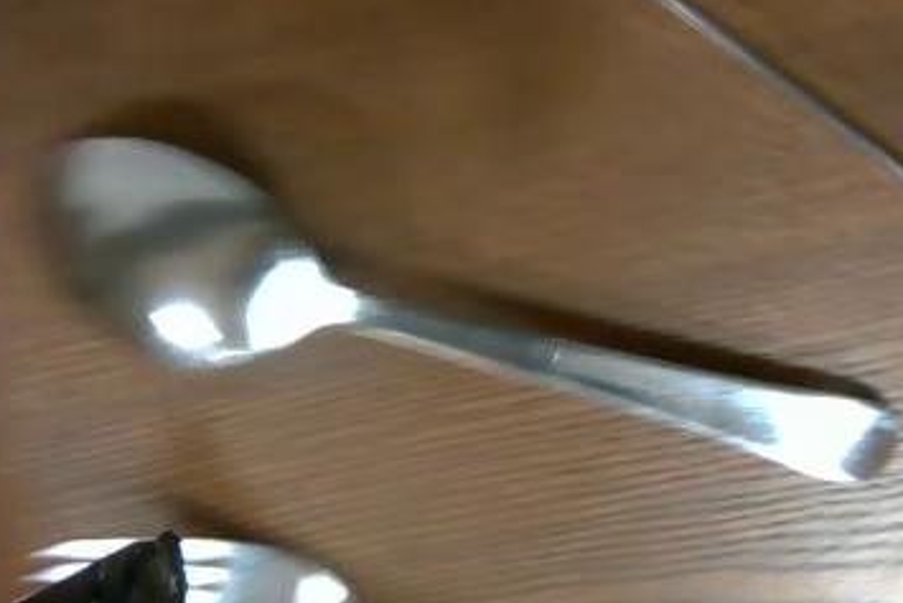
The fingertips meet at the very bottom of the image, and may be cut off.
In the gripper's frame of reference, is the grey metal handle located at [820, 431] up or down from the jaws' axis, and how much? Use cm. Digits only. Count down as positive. 3.5
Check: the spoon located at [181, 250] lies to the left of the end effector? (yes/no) Yes.
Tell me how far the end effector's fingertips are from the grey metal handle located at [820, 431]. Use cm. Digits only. 10.4
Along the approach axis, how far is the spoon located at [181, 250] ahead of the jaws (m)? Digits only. 0.087
